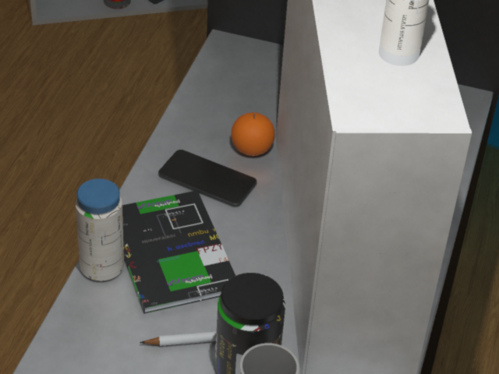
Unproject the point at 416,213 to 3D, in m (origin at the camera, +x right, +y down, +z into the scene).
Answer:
(0.199, 0.032, 1.436)

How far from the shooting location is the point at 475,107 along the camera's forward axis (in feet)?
6.93

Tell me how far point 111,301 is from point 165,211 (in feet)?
0.62

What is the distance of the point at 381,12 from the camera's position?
1519 mm

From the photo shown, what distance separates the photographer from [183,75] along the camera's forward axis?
11.673 feet

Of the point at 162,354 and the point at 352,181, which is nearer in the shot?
the point at 352,181

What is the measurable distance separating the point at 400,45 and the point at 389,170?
0.15 meters

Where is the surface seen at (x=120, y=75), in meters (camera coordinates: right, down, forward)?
(-0.379, -0.329, 3.543)

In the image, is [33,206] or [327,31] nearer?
[327,31]

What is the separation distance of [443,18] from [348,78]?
0.72 meters

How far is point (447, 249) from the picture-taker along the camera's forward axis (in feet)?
6.09

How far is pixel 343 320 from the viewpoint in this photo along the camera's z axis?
1.56m

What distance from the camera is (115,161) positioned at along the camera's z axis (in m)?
3.27

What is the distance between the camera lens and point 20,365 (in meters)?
1.65

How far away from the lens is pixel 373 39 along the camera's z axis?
1.48 metres

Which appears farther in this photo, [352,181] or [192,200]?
[192,200]

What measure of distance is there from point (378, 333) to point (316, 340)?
81 mm
